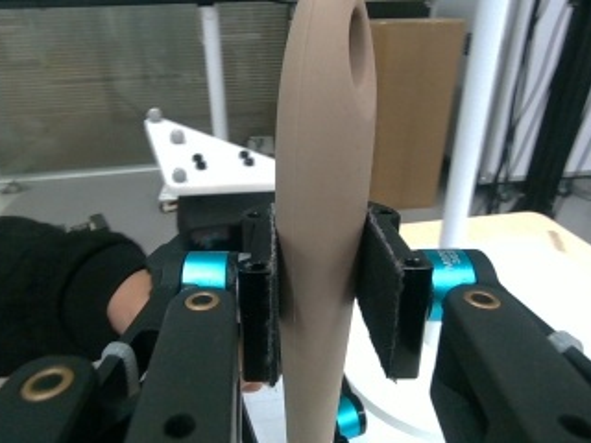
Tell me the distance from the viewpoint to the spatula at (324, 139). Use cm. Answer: 8
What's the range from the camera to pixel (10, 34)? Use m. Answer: 2.15
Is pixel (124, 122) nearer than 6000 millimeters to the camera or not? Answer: yes
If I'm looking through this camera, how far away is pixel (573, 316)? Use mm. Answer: 465
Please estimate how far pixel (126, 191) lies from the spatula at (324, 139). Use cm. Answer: 262
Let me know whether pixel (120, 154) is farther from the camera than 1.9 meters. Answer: yes
